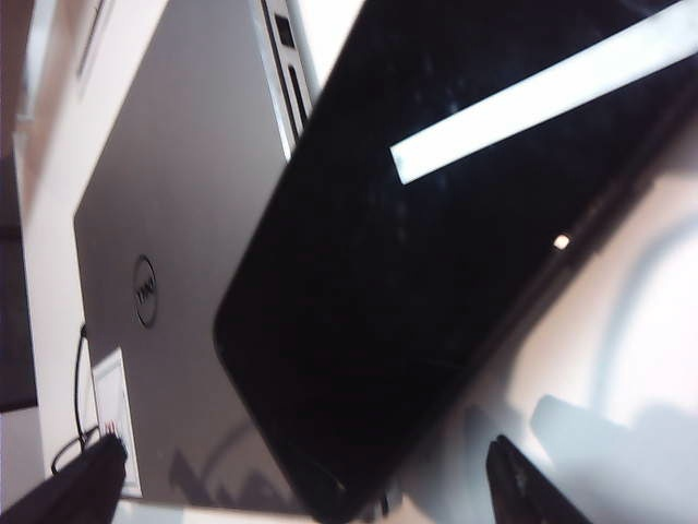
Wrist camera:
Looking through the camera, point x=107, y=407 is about 36.1 cm away.
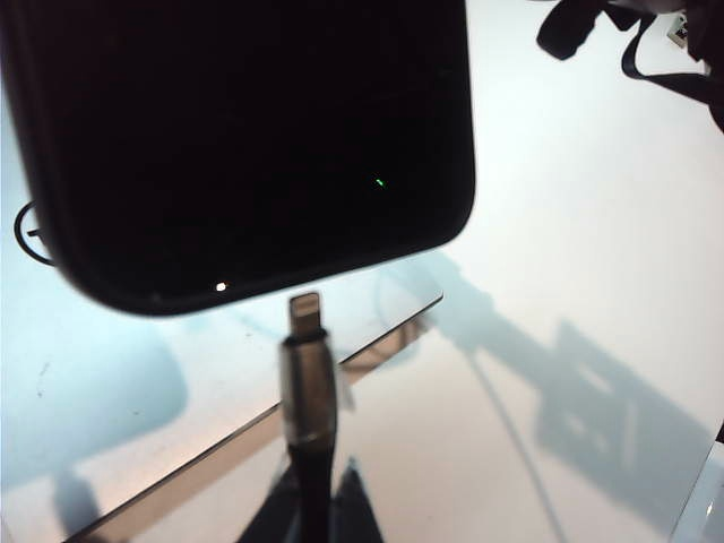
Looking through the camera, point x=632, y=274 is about 44.1 cm away.
